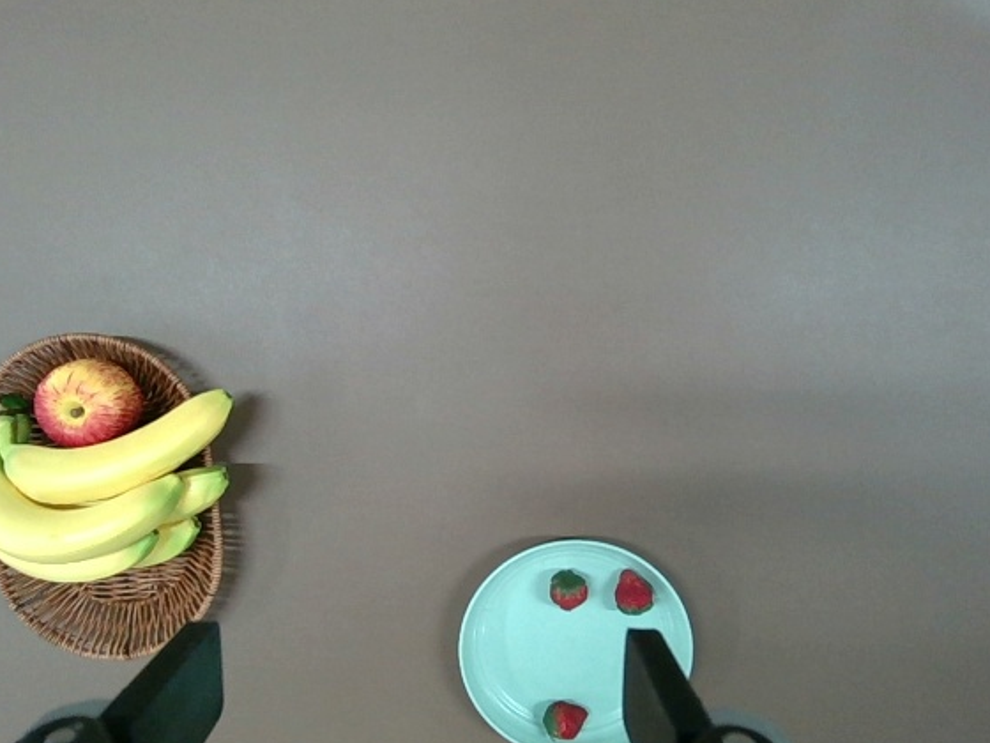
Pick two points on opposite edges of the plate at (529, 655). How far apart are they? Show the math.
Real size ≈ 20.1 cm
Opposite edges: (498, 733), (643, 559)
Apparent size = √((643 - 498)² + (733 - 559)²) = 226 px
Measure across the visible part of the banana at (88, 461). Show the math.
Real size ≈ 16.0 cm
Opposite edges: (11, 480), (219, 430)
Apparent size = √((219 - 11)² + (480 - 430)²) = 214 px
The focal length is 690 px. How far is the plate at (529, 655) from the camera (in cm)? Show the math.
Depth = focal length · real size / apparent size = 690 · 20.1 / 226 = 61.4 cm
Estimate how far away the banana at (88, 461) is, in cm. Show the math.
Depth = focal length · real size / apparent size = 690 · 16.0 / 214 = 51.6 cm
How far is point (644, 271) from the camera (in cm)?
56.8
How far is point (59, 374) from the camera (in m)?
0.533
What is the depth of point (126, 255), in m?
0.577
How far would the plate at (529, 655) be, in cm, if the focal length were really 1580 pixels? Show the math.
Depth = focal length · real size / apparent size = 1580 · 20.1 / 226 = 140.5 cm
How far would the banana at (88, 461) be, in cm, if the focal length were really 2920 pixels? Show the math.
Depth = focal length · real size / apparent size = 2920 · 16.0 / 214 = 218.3 cm
